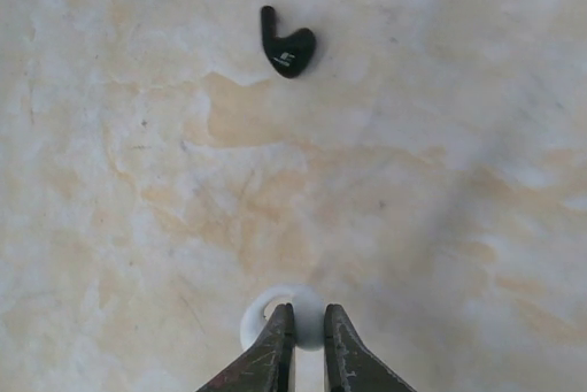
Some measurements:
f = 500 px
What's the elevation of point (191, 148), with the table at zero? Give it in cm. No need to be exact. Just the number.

0

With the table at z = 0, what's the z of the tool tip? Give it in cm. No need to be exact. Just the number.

4

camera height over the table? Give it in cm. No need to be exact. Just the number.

17

